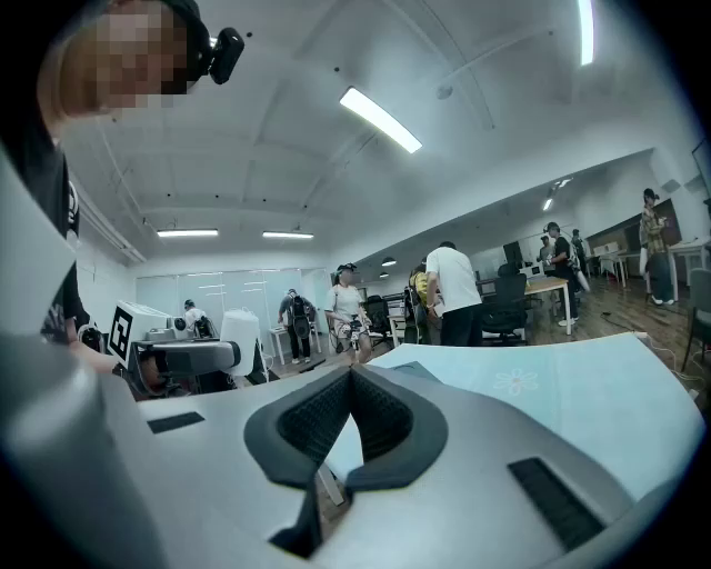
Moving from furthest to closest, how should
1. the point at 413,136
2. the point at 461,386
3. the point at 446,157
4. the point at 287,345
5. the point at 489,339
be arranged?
the point at 287,345 → the point at 446,157 → the point at 489,339 → the point at 413,136 → the point at 461,386

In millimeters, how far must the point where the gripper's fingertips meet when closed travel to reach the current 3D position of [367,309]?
3481

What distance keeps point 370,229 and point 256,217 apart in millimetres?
2967

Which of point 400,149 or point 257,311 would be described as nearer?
point 400,149

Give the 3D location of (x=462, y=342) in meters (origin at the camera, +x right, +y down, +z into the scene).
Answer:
(0.947, 0.537, 1.268)

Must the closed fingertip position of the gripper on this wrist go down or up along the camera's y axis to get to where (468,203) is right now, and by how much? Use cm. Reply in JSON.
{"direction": "up", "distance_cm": 135.5}

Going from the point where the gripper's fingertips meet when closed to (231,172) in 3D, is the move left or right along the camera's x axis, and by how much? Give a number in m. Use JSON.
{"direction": "left", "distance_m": 2.258}

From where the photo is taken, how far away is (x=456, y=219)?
8.659ft

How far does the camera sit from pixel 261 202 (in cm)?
348.0

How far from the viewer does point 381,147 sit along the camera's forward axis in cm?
253.2

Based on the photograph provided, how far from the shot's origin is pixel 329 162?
9.490ft

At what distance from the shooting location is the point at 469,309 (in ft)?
4.151

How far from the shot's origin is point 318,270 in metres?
5.456

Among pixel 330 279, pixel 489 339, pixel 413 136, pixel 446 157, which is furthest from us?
pixel 330 279

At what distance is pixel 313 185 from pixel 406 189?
2.010 metres

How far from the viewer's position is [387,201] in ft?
11.922

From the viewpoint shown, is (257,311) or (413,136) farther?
(257,311)

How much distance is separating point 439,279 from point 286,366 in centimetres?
324.4

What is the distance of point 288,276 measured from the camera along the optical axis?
4636 millimetres

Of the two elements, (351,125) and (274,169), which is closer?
(351,125)

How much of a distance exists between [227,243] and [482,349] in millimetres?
5219

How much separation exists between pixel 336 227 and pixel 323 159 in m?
2.468

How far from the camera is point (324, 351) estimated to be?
3.677 meters

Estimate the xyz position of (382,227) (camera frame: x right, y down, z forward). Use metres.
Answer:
(0.686, -1.286, 3.864)

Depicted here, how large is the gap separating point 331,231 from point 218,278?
360.9 cm

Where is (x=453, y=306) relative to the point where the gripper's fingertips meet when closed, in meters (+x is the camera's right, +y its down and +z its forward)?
(0.867, 0.162, 1.209)

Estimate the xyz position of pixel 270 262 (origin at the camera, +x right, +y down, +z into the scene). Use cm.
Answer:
(-232.8, -51.5, 440.4)
